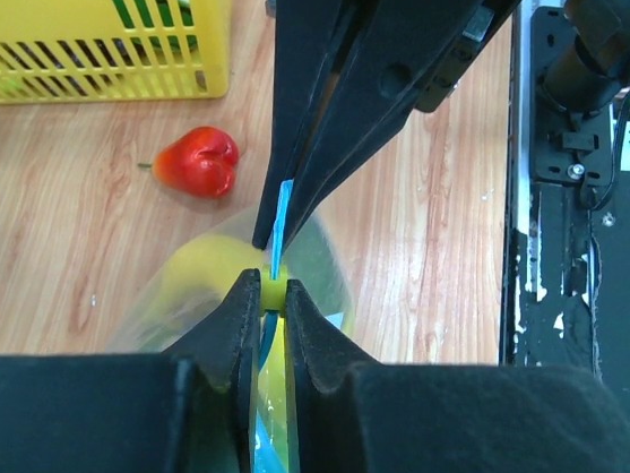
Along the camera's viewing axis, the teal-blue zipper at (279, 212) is 14.4 cm out.
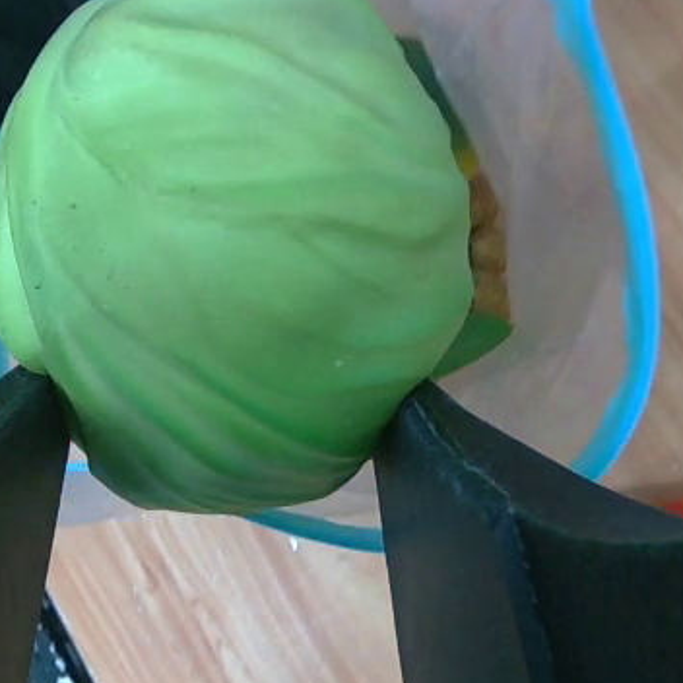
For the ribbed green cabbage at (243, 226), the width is 7.8 cm.
